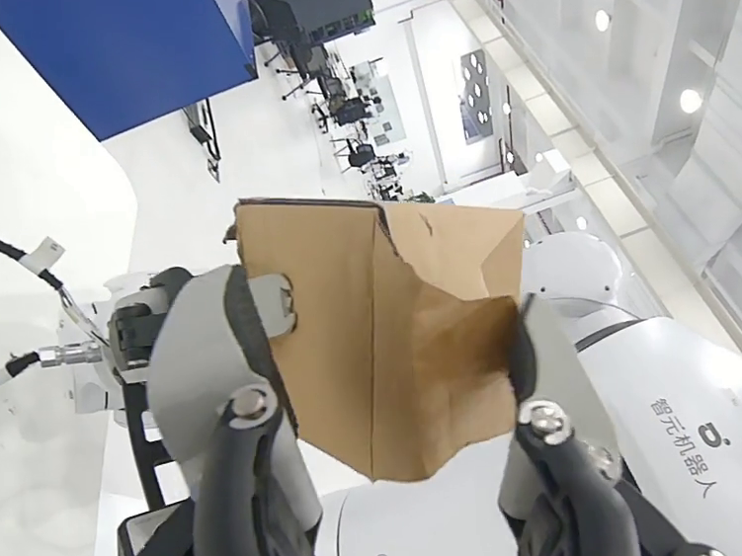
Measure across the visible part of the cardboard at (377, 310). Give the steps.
Real size ~ 8.0 cm
Edge pixels: (373, 478), (380, 206)
Size in the image = sqrt((380 - 373)**2 + (478 - 206)**2) = 272 px
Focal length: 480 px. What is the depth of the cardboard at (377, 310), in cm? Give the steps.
Distance from the camera = focal length * real size / size in the image = 480 * 8.0 / 272 = 14.1 cm
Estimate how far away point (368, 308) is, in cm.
13.3
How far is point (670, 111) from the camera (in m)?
4.959
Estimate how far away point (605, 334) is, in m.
0.482
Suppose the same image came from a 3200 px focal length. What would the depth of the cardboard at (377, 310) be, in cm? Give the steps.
Distance from the camera = focal length * real size / size in the image = 3200 * 8.0 / 272 = 94.1 cm
